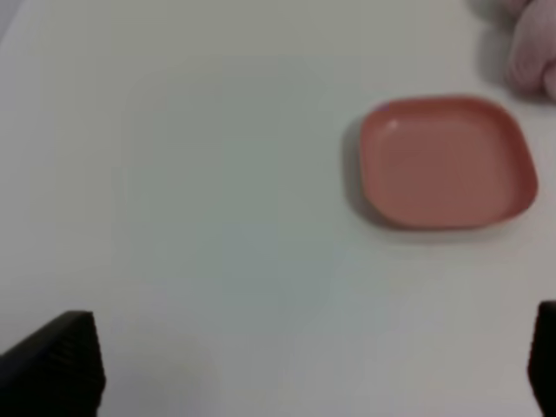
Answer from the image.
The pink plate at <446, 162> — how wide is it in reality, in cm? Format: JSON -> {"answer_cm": 13.5}
